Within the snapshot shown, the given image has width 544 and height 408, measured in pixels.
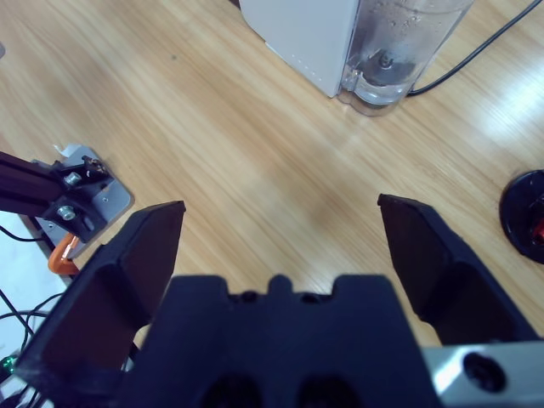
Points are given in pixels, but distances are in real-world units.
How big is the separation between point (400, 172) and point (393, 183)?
1.7 cm

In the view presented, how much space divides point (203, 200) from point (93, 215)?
0.441ft

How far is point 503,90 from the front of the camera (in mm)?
313

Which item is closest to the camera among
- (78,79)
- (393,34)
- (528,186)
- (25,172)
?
(393,34)

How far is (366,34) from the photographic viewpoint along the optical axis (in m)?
0.222

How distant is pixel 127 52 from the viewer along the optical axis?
14.23 inches

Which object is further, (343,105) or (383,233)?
(343,105)

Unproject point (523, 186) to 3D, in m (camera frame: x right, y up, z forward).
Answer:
(0.279, 0.033, 0.282)

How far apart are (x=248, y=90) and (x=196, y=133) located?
0.090m

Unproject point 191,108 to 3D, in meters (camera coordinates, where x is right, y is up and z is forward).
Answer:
(-0.117, 0.144, 0.339)

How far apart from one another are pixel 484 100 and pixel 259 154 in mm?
291

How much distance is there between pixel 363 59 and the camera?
0.819 ft

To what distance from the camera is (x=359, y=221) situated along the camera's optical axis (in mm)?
299

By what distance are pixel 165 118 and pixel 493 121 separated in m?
0.420

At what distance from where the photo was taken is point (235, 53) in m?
0.349

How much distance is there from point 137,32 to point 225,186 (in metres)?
0.277

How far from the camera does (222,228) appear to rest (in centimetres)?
30.8

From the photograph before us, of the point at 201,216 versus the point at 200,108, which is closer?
the point at 201,216

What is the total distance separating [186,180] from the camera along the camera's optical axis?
0.322m

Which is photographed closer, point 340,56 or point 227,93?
point 340,56

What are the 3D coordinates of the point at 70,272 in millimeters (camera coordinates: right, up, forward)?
(-261, -71, 314)

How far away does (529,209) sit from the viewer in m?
0.276

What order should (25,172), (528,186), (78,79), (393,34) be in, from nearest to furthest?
(393,34)
(25,172)
(528,186)
(78,79)
